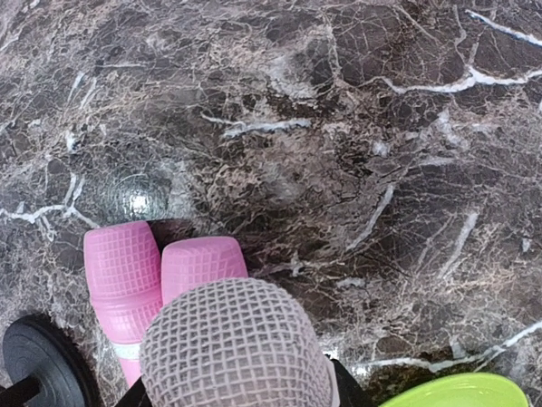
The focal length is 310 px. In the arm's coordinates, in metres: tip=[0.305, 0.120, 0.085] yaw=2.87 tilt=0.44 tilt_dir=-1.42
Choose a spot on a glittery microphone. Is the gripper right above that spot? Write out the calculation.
Glittery microphone: at (121, 253)
Going straight down, the gripper lands at: (271, 306)
Error right in the image ≈ -0.067 m
Error up in the image ≈ 0.033 m
Image right, in the arm's axes = (cos(yaw), sin(yaw)) = (cos(2.87), sin(2.87)) = (-0.963, 0.268)
Image up, in the arm's axes = (-sin(yaw), cos(yaw)) = (-0.268, -0.963)
Move = error right × image right + error up × image up = -0.067 × (-0.963, 0.268) + 0.033 × (-0.268, -0.963) = (0.056, -0.050) m
New position = tip + move = (0.305, 0.120) + (0.056, -0.050) = (0.361, 0.070) m
Distance to move = √(0.056² + (-0.050)²) = 0.075 m
Lined up (within 0.02 m)? 0.075 ≥ 0.02, so no
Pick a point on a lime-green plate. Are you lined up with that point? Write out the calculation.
Lime-green plate: at (468, 403)
Going straight down, the gripper lands at: (271, 306)
Error right in the image ≈ 0.128 m
Error up in the image ≈ -0.066 m
Image right, in the arm's axes = (cos(yaw), sin(yaw)) = (cos(2.87), sin(2.87)) = (-0.963, 0.268)
Image up, in the arm's axes = (-sin(yaw), cos(yaw)) = (-0.268, -0.963)
Move = error right × image right + error up × image up = 0.128 × (-0.963, 0.268) + (-0.066) × (-0.268, -0.963) = (-0.106, 0.098) m
New position = tip + move = (0.305, 0.120) + (-0.106, 0.098) = (0.199, 0.218) m
Distance to move = √((-0.106)² + 0.098²) = 0.144 m
Lined up (within 0.02 m)? 0.144 ≥ 0.02, so no
